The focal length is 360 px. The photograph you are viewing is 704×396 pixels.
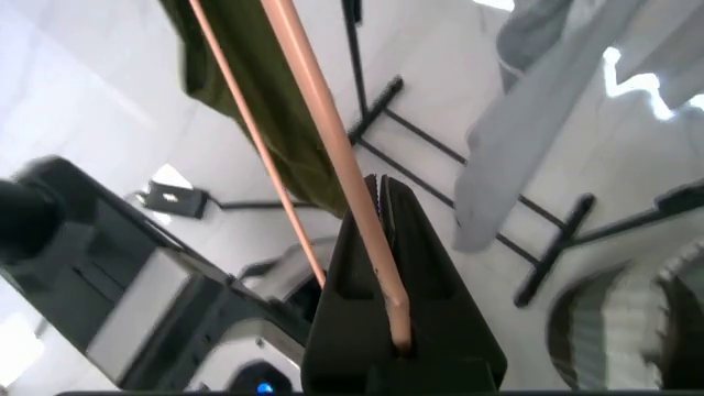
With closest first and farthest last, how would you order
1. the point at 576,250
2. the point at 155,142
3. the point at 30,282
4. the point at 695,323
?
the point at 30,282, the point at 695,323, the point at 576,250, the point at 155,142

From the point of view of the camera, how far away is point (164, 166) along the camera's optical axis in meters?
1.26

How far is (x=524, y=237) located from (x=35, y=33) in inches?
82.76

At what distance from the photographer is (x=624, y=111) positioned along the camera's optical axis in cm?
116.7

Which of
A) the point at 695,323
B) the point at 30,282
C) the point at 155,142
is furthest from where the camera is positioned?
the point at 155,142

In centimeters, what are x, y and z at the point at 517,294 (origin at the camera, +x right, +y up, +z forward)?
(49.2, -28.9, 103.8)

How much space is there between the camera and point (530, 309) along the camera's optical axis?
1022 mm

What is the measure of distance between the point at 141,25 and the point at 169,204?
0.82m

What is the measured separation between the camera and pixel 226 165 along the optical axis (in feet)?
4.09

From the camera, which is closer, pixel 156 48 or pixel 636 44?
pixel 636 44

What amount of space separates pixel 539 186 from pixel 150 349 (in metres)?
1.13

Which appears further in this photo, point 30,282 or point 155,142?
point 155,142

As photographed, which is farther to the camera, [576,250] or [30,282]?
[576,250]

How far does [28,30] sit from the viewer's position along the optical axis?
1511 millimetres

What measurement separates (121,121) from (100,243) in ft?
3.76

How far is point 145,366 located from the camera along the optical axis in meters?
0.38

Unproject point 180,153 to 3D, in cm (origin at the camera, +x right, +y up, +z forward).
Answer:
(-61.1, 15.4, 127.3)

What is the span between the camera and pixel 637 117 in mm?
1158

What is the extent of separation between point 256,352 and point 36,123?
1.59 meters

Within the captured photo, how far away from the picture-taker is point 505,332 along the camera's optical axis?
1014mm

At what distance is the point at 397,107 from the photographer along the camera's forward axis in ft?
4.14

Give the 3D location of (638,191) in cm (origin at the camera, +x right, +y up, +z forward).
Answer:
(89.9, 1.3, 109.3)

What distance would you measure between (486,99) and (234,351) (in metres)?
1.16
